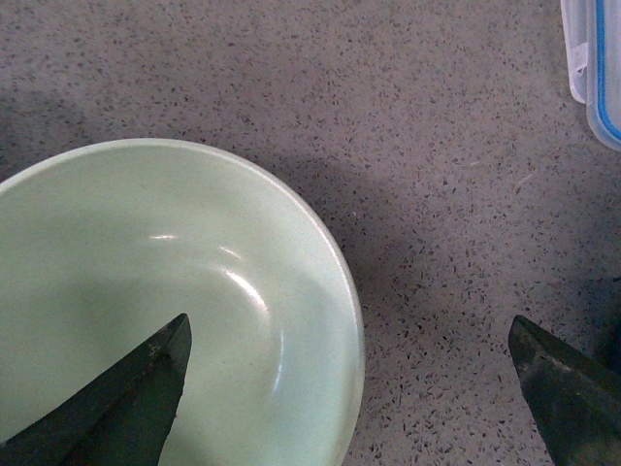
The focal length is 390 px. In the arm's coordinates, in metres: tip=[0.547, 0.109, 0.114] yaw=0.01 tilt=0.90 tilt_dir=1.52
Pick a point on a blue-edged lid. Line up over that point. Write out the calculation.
Blue-edged lid: at (594, 68)
Where the gripper would land: (329, 336)
Gap right in the image ≈ 0.159 m
Gap up in the image ≈ 0.157 m
Image right, in the arm's axes = (cos(yaw), sin(yaw)) = (cos(0.01), sin(0.01)) = (1.000, 0.010)
Image up, in the arm's axes = (-sin(yaw), cos(yaw)) = (-0.010, 1.000)
Move = gap right × image right + gap up × image up = 0.159 × (1.000, 0.010) + 0.157 × (-0.010, 1.000) = (0.157, 0.159) m
Target = tip + move = (0.547, 0.109) + (0.157, 0.159) = (0.704, 0.268) m
Distance to move = √(0.157² + 0.159²) = 0.223 m
Lined up to begin with (within 0.02 m)? 0.223 ≥ 0.02, so no
